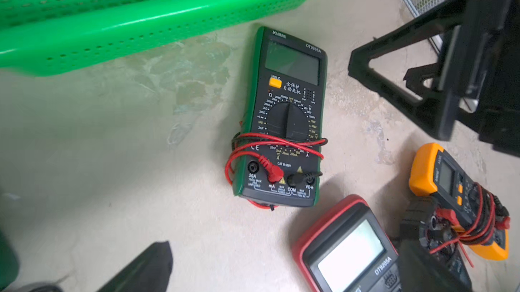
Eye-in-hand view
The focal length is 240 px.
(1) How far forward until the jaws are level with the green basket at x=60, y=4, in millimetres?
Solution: ~157 mm
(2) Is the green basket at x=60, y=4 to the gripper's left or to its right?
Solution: left
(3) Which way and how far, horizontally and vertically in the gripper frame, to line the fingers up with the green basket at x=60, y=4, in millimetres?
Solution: left: 189 mm; up: 77 mm
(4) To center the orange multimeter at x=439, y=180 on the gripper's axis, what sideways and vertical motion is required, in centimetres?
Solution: right: 17.7 cm; down: 9.7 cm
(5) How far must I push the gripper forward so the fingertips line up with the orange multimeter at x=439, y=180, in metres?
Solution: ~0.154 m
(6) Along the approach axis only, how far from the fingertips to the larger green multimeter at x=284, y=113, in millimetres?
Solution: ~146 mm
